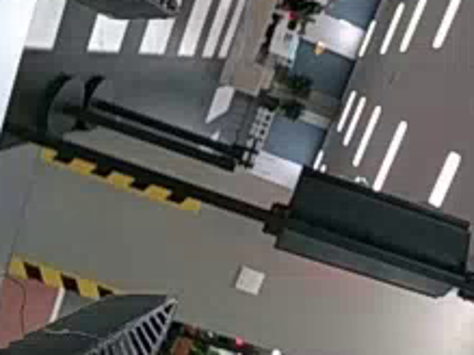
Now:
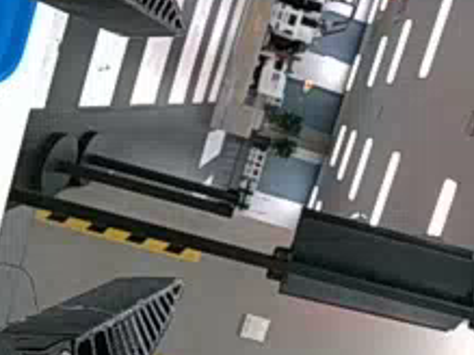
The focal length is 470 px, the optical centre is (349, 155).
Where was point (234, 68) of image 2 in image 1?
[247, 24]
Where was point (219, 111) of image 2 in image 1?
[229, 67]
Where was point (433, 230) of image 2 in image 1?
[434, 201]
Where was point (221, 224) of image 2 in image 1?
[223, 177]
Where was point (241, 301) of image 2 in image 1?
[237, 253]
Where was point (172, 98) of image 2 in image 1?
[181, 50]
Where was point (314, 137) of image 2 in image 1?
[323, 101]
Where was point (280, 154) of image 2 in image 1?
[288, 116]
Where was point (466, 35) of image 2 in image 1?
out of view
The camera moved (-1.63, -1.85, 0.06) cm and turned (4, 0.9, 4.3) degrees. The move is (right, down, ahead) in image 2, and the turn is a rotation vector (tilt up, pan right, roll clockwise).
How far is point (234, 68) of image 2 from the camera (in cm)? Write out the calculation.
Same point in image 1: (247, 24)
Lens distortion: small
Without the rotation = (247, 24) rotated by (-4, -0.9, -4.3) degrees = (233, 66)
Parallax in y = 66 - 68 = -2 px, too small to triangulate
Depth ~ 539.3 cm
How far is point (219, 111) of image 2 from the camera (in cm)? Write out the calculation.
Same point in image 1: (229, 67)
Lens distortion: small
Without the rotation = (229, 67) rotated by (-4, -0.9, -4.3) degrees = (217, 110)
Parallax in x = 217 - 219 = -2 px, too small to triangulate
Depth ~ 538.9 cm
